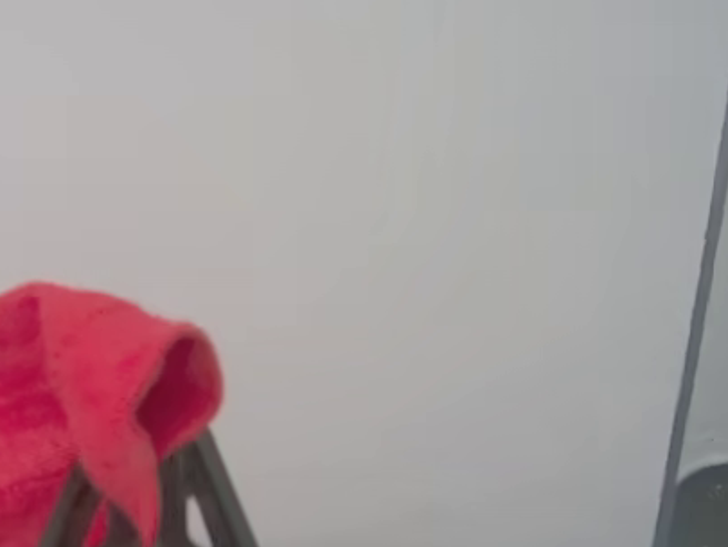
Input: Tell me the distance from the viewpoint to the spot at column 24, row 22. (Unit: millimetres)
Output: 263 mm
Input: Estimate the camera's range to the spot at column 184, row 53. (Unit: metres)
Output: 0.276 m
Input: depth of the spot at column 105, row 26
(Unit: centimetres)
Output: 26.8 cm
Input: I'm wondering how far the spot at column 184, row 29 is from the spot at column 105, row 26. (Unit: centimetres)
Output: 2.5 cm
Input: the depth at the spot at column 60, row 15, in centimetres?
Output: 26.5 cm
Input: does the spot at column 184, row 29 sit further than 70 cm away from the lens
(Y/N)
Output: N
